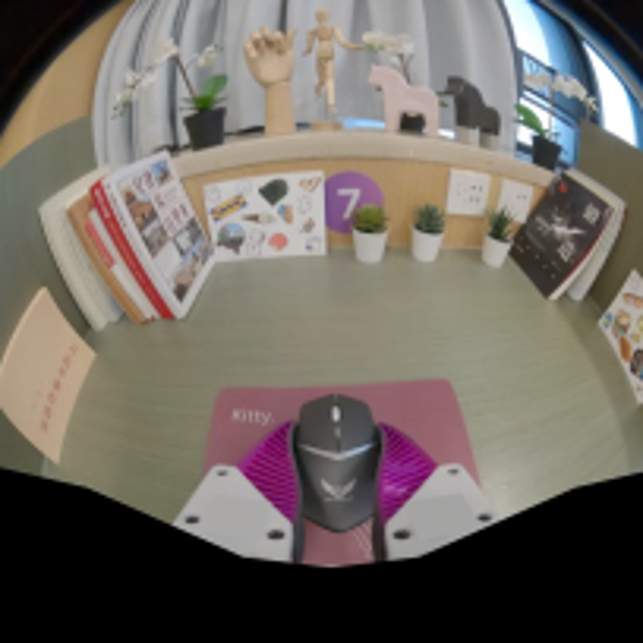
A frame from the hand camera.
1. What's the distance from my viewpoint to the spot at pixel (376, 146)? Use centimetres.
37.8
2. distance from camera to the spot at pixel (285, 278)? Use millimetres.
444
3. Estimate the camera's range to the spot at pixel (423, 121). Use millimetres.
399
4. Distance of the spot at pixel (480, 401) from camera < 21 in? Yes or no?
Yes
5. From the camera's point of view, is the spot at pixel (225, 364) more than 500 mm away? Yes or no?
No
